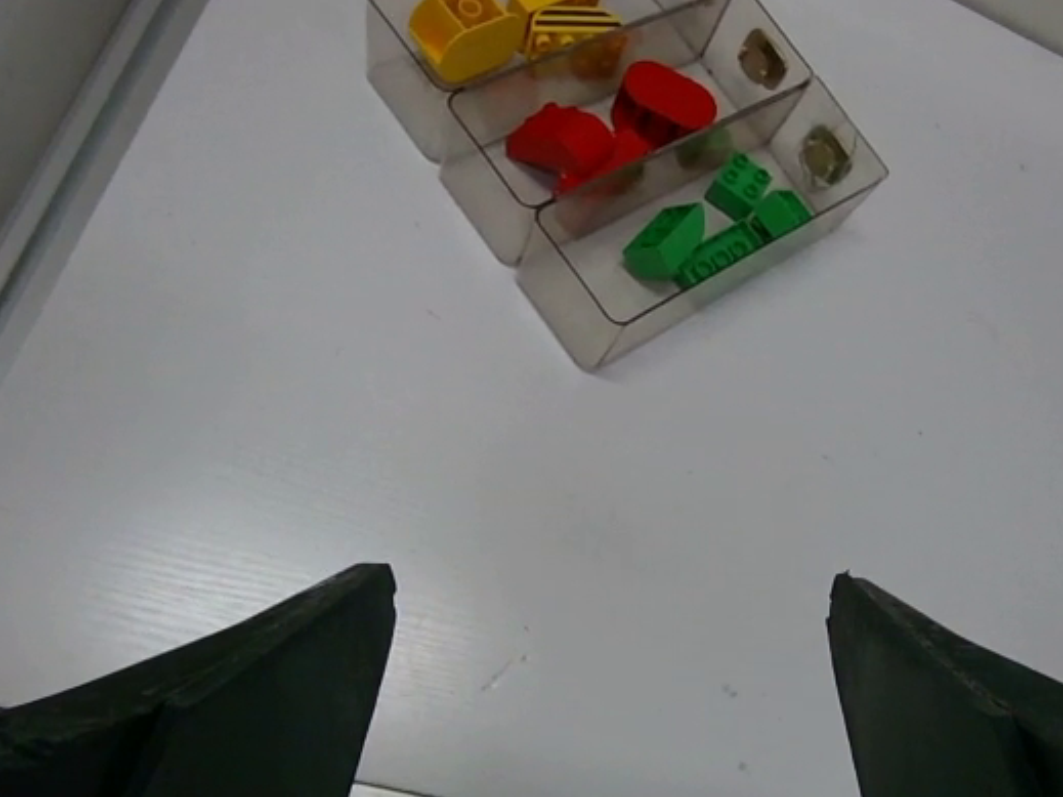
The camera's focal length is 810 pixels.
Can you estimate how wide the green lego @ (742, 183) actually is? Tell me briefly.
roughly 1.2 inches
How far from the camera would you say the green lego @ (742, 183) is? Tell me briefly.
Approximately 20.5 inches.
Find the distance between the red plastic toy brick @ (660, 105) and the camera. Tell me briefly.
19.7 inches or so.
